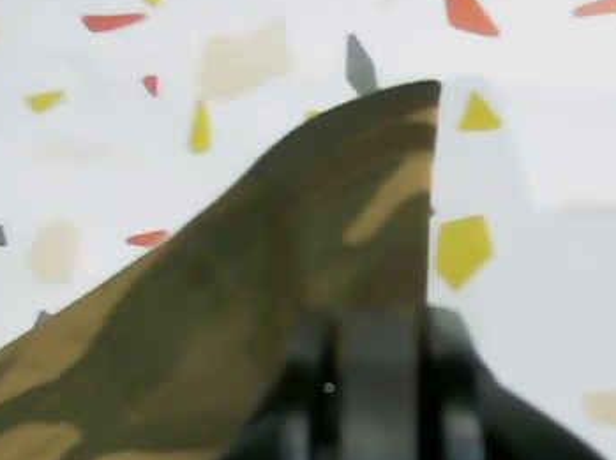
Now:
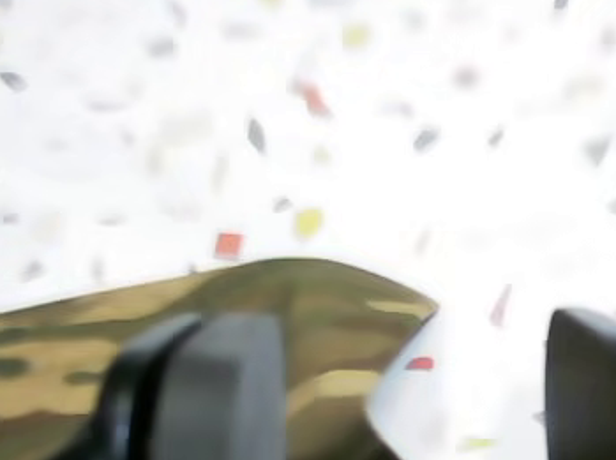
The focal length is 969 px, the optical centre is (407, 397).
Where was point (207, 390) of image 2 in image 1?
moved
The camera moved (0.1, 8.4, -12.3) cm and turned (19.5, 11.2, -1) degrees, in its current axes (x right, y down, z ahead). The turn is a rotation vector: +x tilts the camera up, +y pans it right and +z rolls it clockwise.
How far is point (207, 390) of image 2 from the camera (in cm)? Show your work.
Same point in image 1: it moved, so can't triangulate
Depth ≈ 8.8 cm
